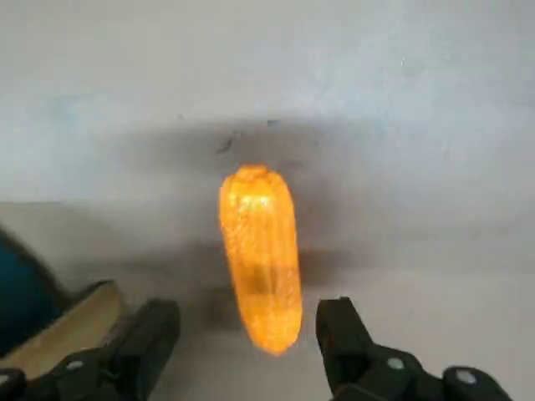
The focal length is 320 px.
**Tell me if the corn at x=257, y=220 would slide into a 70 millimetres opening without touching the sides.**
Yep

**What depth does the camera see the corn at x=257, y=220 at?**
18.3 centimetres

